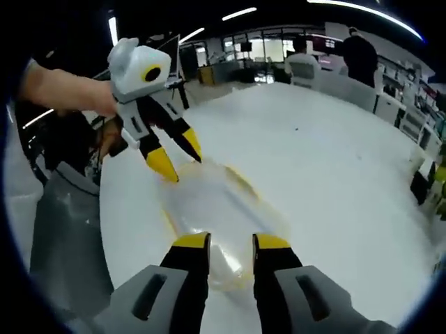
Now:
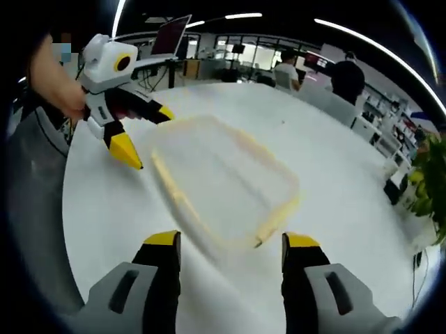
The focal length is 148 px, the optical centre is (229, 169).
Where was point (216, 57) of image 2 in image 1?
[227, 59]
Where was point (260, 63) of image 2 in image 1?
[272, 56]
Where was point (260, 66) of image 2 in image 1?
[272, 59]
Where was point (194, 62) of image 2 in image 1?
[207, 70]
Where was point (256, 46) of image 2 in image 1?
[263, 40]
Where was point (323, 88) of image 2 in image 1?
[337, 74]
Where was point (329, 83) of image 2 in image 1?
[343, 63]
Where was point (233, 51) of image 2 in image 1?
[242, 50]
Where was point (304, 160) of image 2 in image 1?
[320, 173]
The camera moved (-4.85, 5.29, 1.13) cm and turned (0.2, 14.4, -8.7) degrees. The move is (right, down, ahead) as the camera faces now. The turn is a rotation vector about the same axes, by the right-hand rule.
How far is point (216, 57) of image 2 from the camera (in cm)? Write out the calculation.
In image 1: (227, 59)
Lens distortion: too large to triangulate
Estimated depth ≈ 412.0 cm
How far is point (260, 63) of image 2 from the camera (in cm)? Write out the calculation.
In image 1: (272, 56)
Lens distortion: too large to triangulate
Estimated depth ≈ 423.8 cm
